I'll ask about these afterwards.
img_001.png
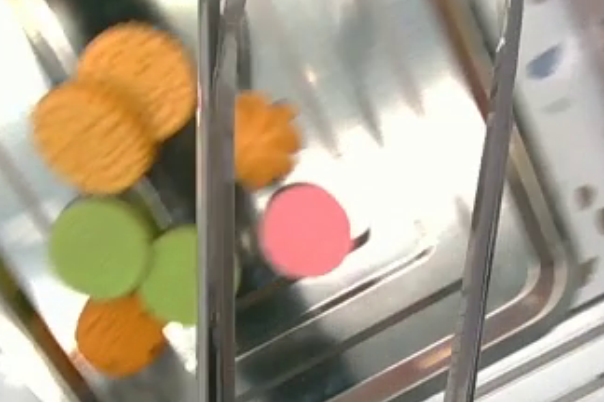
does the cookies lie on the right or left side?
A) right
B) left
B
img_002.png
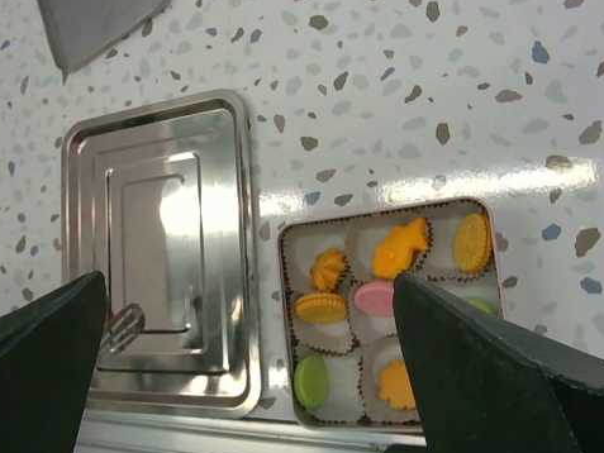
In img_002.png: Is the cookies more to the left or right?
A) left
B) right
B
